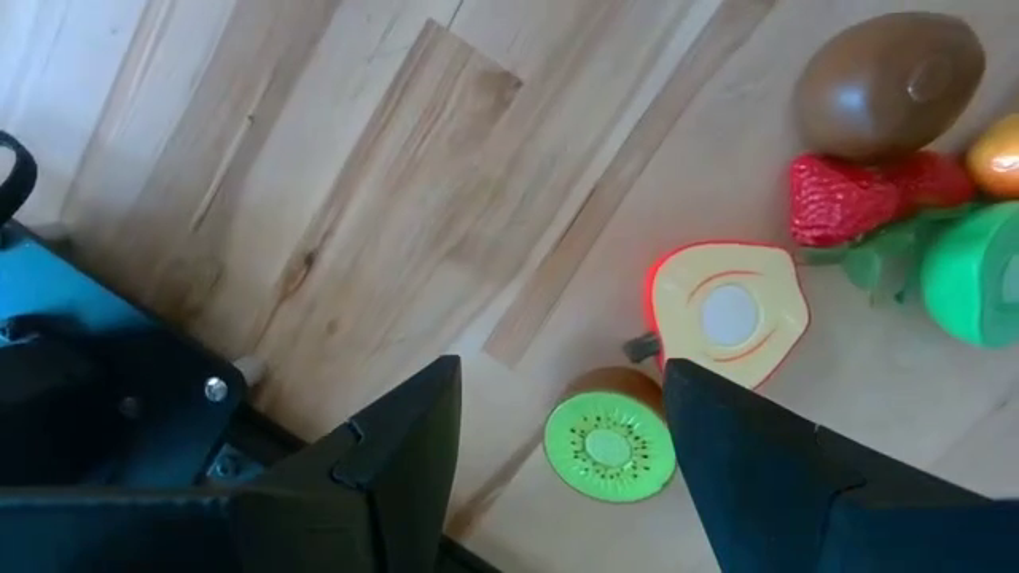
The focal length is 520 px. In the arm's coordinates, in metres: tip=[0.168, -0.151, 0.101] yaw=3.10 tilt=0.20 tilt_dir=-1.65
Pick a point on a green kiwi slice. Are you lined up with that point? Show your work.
Green kiwi slice: pixel (609, 451)
Going straight down, the gripper lands at: (537, 300)
Offset right in the picture ≈ 0.024 m
Offset up in the picture ≈ -0.050 m
Picture right, in the arm's axes = (cos(yaw), sin(yaw)) = (cos(3.10), sin(3.10)) = (-0.999, 0.042)
Picture up, in the arm's axes = (-sin(yaw), cos(yaw)) = (-0.042, -0.999)
Move = offset right * picture right + offset up * picture up = 0.024 * (-0.999, 0.042) + (-0.050) * (-0.042, -0.999) = (-0.022, 0.051) m
Goal = tip + move = (0.168, -0.151) + (-0.022, 0.051) = (0.146, -0.100) m
Length of the move = sqrt((-0.022)^2 + 0.051^2) = 0.056 m
Lined up (within 0.02 m)? 0.056 >= 0.02, so no
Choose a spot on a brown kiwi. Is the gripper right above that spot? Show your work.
Brown kiwi: pixel (890, 83)
Going straight down, the gripper lands at: (537, 300)
Offset right in the picture ≈ 0.107 m
Offset up in the picture ≈ 0.074 m
Picture right, in the arm's axes = (cos(yaw), sin(yaw)) = (cos(3.10), sin(3.10)) = (-0.999, 0.042)
Picture up, in the arm's axes = (-sin(yaw), cos(yaw)) = (-0.042, -0.999)
Move = offset right * picture right + offset up * picture up = 0.107 * (-0.999, 0.042) + 0.074 * (-0.042, -0.999) = (-0.110, -0.069) m
Goal = tip + move = (0.168, -0.151) + (-0.110, -0.069) = (0.058, -0.220) m
Length of the move = sqrt((-0.110)^2 + (-0.069)^2) = 0.130 m
Lined up (within 0.02 m)? 0.130 >= 0.02, so no
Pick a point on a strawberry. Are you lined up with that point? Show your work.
Strawberry: pixel (852, 196)
Going straight down, the gripper lands at: (537, 300)
Offset right in the picture ≈ 0.100 m
Offset up in the picture ≈ 0.039 m
Picture right, in the arm's axes = (cos(yaw), sin(yaw)) = (cos(3.10), sin(3.10)) = (-0.999, 0.042)
Picture up, in the arm's axes = (-sin(yaw), cos(yaw)) = (-0.042, -0.999)
Move = offset right * picture right + offset up * picture up = 0.100 * (-0.999, 0.042) + 0.039 * (-0.042, -0.999) = (-0.102, -0.035) m
Goal = tip + move = (0.168, -0.151) + (-0.102, -0.035) = (0.066, -0.186) m
Length of the move = sqrt((-0.102)^2 + (-0.035)^2) = 0.108 m
Lined up (within 0.02 m)? 0.108 >= 0.02, so no
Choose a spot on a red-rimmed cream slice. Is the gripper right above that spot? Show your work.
Red-rimmed cream slice: pixel (728, 312)
Going straight down, the gripper lands at: (537, 300)
Offset right in the picture ≈ 0.063 m
Offset up in the picture ≈ 0.001 m
Picture right, in the arm's axes = (cos(yaw), sin(yaw)) = (cos(3.10), sin(3.10)) = (-0.999, 0.042)
Picture up, in the arm's axes = (-sin(yaw), cos(yaw)) = (-0.042, -0.999)
Move = offset right * picture right + offset up * picture up = 0.063 * (-0.999, 0.042) + 0.001 * (-0.042, -0.999) = (-0.063, 0.002) m
Goal = tip + move = (0.168, -0.151) + (-0.063, 0.002) = (0.105, -0.149) m
Length of the move = sqrt((-0.063)^2 + 0.002^2) = 0.063 m
Lined up (within 0.02 m)? 0.063 >= 0.02, so no
